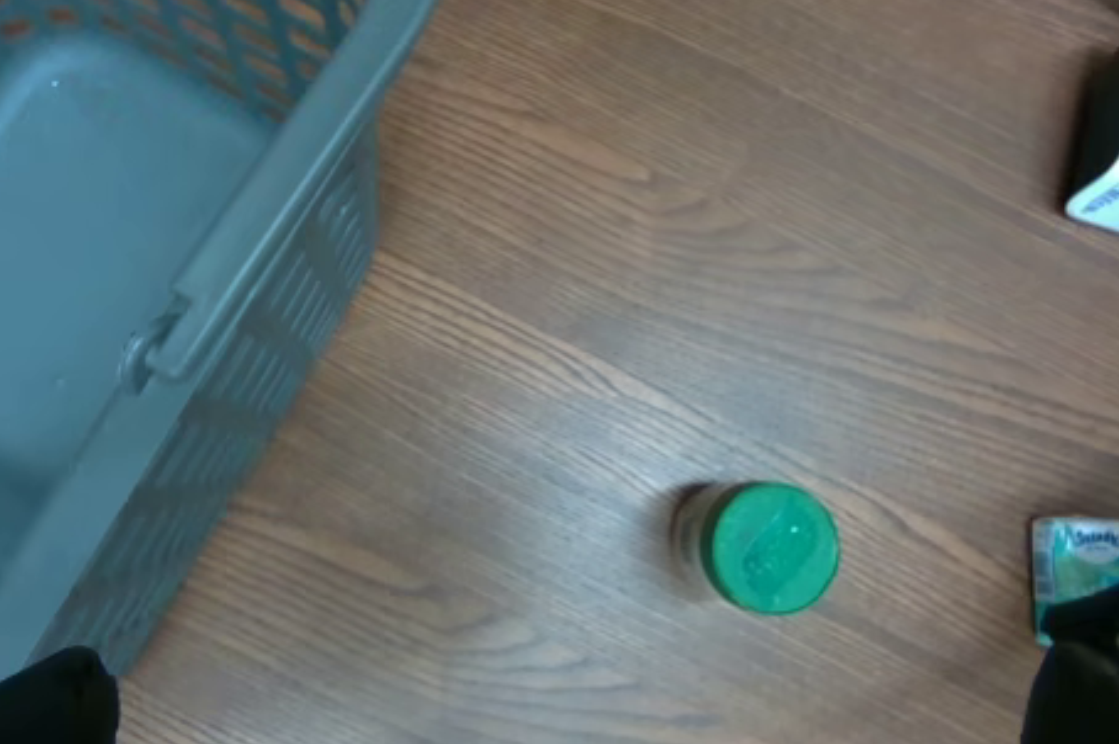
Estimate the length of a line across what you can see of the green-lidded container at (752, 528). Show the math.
Physical span ≈ 6.3 cm
Opposite edges: (756, 484), (756, 612)
Span in pixels = 612 - 484 = 128 px
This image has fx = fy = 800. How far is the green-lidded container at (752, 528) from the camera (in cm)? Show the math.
Depth = focal length · physical span / span in pixels = 800 · 6.3 / 128 = 39.4 cm
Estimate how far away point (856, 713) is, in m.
0.474
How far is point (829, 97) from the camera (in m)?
0.514
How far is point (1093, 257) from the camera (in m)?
0.518
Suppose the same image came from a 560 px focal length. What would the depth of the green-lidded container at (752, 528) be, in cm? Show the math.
Depth = focal length · physical span / span in pixels = 560 · 6.3 / 128 = 27.6 cm
